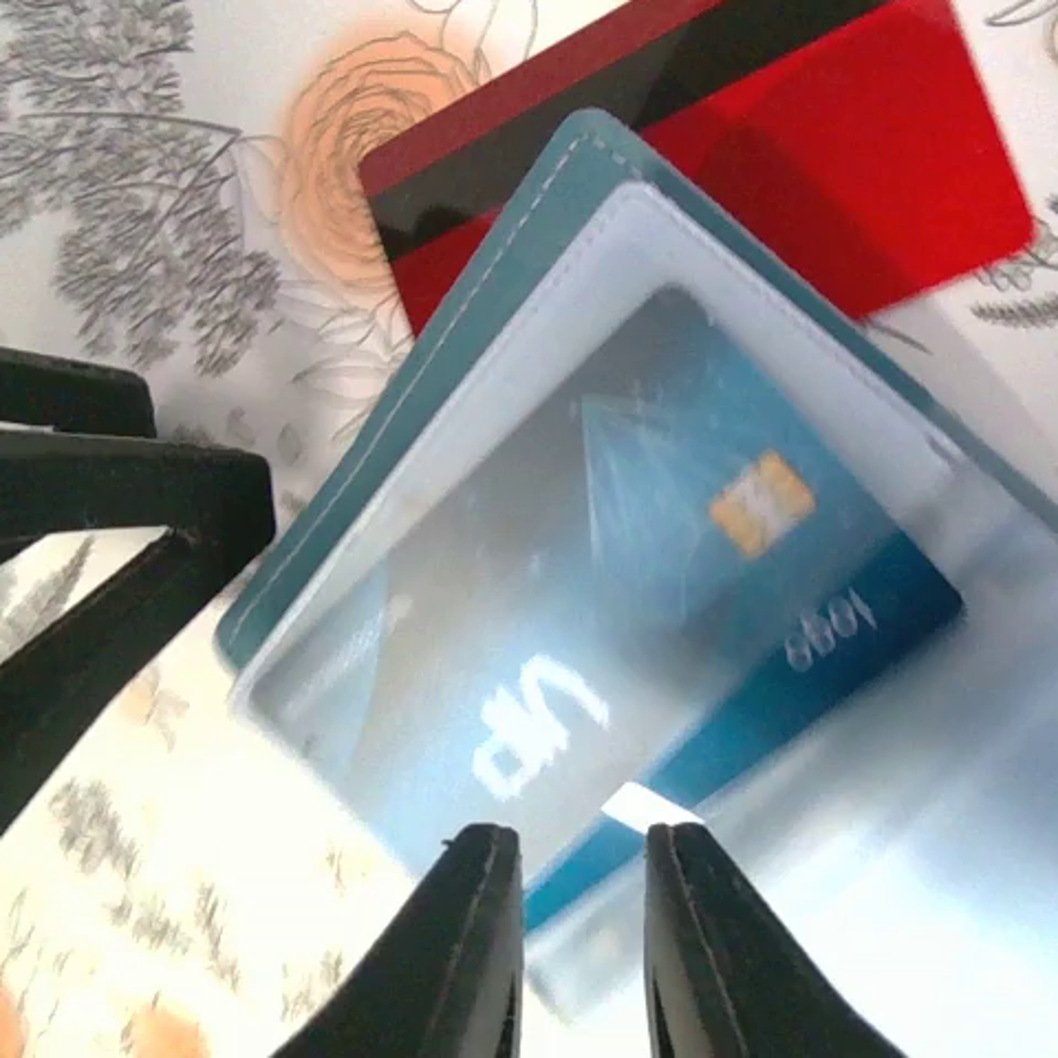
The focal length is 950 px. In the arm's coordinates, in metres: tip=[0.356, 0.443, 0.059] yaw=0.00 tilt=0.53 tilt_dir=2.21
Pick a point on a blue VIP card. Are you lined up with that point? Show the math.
Blue VIP card: at (660, 583)
Spot straight below the gripper: (678, 788)
Error right in the picture: about -0.001 m
Error up in the picture: about 0.027 m
Picture right, in the arm's axes = (cos(yaw), sin(yaw)) = (cos(0.00), sin(0.00)) = (1.000, 0.000)
Picture up, in the arm's axes = (-sin(yaw), cos(yaw)) = (0.000, 1.000)
Move = error right * picture right + error up * picture up = -0.001 * (1.000, 0.000) + 0.027 * (0.000, 1.000) = (-0.001, 0.027) m
Goal = tip + move = (0.356, 0.443) + (-0.001, 0.027) = (0.355, 0.470) m
Distance to move = sqrt((-0.001)^2 + 0.027^2) = 0.027 m
Lined up (within 0.02 m)? 0.027 >= 0.02, so no
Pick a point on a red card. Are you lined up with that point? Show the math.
Red card: at (810, 104)
Spot straight below the gripper: (678, 788)
Error right in the picture: about 0.016 m
Error up in the picture: about 0.090 m
Picture right, in the arm's axes = (cos(yaw), sin(yaw)) = (cos(0.00), sin(0.00)) = (1.000, 0.000)
Picture up, in the arm's axes = (-sin(yaw), cos(yaw)) = (0.000, 1.000)
Move = error right * picture right + error up * picture up = 0.016 * (1.000, 0.000) + 0.090 * (0.000, 1.000) = (0.016, 0.090) m
Goal = tip + move = (0.356, 0.443) + (0.016, 0.090) = (0.372, 0.533) m
Distance to move = sqrt(0.016^2 + 0.090^2) = 0.091 m
Lined up (within 0.02 m)? 0.091 >= 0.02, so no
